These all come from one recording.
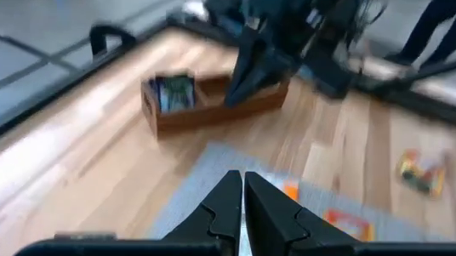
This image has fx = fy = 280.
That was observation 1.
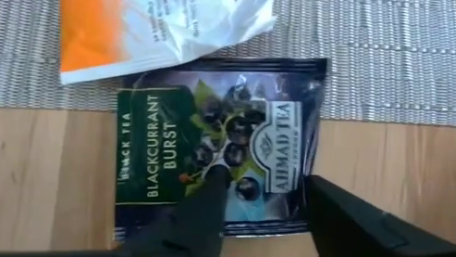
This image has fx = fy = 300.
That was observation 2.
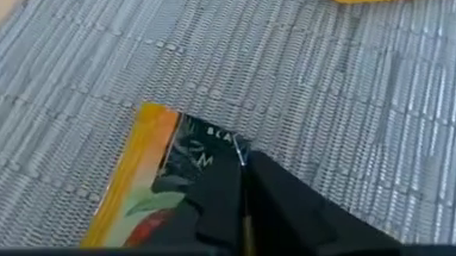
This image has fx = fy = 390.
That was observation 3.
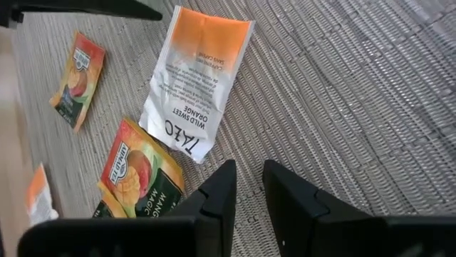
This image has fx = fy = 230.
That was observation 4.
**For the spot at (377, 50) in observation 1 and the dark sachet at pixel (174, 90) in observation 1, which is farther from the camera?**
The spot at (377, 50) in observation 1.

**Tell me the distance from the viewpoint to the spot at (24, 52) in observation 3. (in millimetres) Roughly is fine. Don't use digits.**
One hundred forty-nine millimetres.

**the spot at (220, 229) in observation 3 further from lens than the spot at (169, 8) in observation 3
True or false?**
False.

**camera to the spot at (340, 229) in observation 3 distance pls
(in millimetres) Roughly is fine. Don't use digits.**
Sixty-six millimetres.

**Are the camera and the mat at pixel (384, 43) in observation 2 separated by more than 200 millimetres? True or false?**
False.

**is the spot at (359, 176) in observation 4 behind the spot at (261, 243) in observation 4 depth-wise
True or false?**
False.

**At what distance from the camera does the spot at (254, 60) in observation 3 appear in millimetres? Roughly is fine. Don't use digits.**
One hundred forty-nine millimetres.

